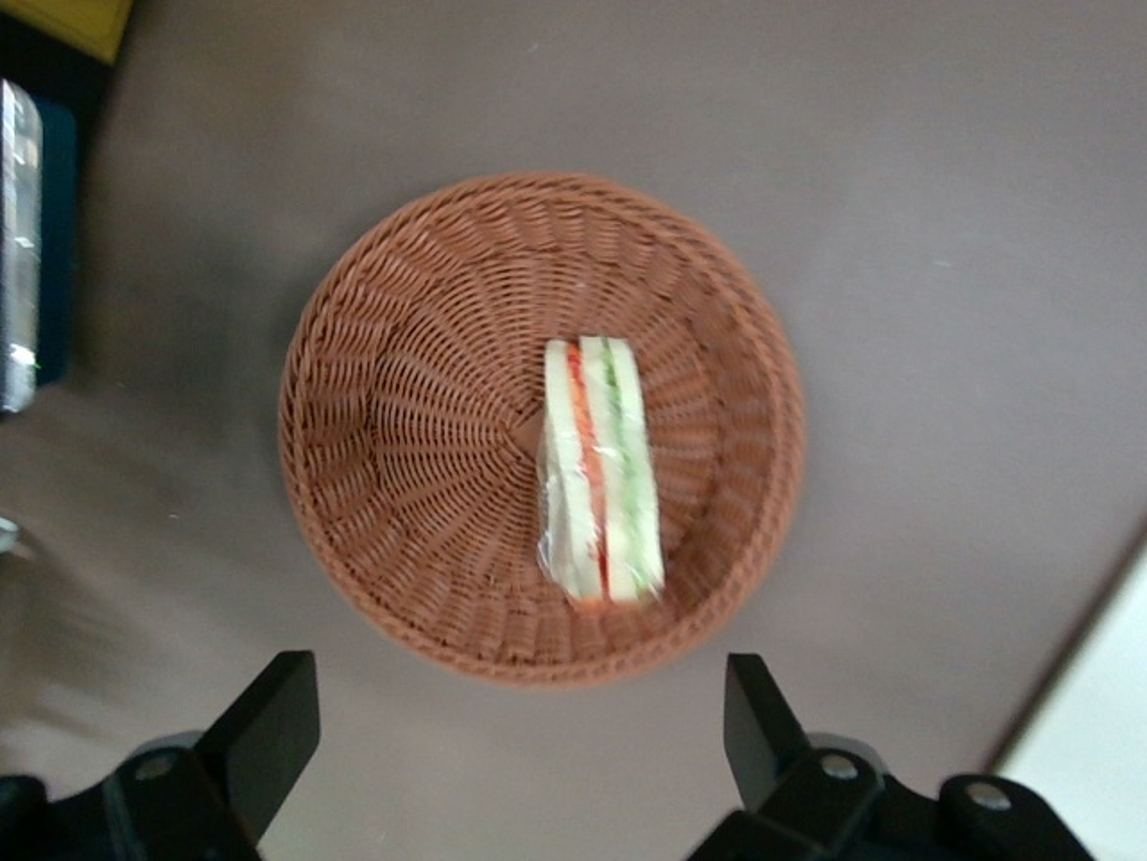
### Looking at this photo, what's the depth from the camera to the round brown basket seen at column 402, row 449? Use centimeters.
43.3

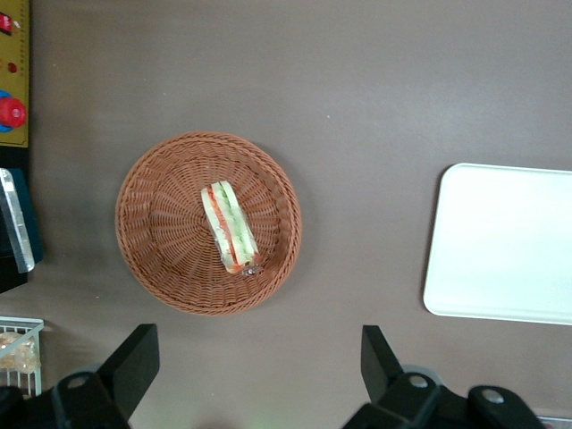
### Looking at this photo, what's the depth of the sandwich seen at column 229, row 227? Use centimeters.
49.8

